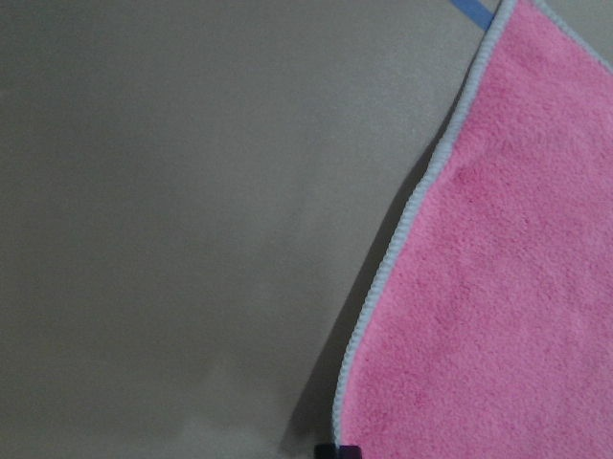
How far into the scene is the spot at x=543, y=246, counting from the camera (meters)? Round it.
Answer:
0.21 m
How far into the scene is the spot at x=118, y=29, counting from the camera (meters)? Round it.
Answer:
0.15 m
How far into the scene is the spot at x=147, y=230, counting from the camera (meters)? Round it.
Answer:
0.15 m
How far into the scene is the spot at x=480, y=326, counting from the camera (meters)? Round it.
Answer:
0.19 m
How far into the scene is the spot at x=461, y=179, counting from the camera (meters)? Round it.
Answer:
0.19 m
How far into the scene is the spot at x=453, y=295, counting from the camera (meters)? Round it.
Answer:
0.19 m
